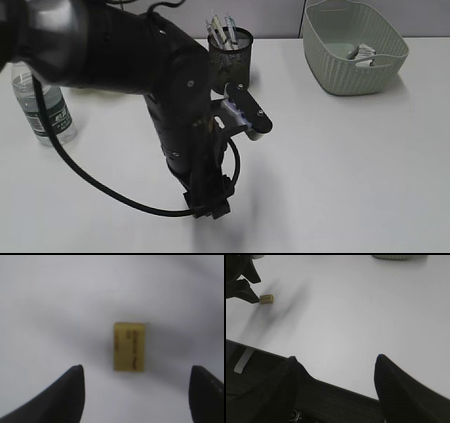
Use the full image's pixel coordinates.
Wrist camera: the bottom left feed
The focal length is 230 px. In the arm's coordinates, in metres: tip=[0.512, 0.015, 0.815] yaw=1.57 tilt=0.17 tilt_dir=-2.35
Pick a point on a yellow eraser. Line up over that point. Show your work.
Yellow eraser: pixel (129, 346)
Where the gripper would land: (140, 358)
Error right in the image ≈ -0.007 m
Error up in the image ≈ 0.008 m
Image right, in the arm's axes = (cos(yaw), sin(yaw)) = (cos(1.57), sin(1.57)) = (0.001, 1.000)
Image up, in the arm's axes = (-sin(yaw), cos(yaw)) = (-1.000, 0.001)
Move = error right × image right + error up × image up = -0.007 × (0.001, 1.000) + 0.008 × (-1.000, 0.001) = (-0.008, -0.007) m
Target = tip + move = (0.512, 0.015) + (-0.008, -0.007) = (0.504, 0.008) m
Length of the move = √((-0.008)² + (-0.007)²) = 0.011 m
Lined up already (within 0.02 m)? 0.011 < 0.02, so yes
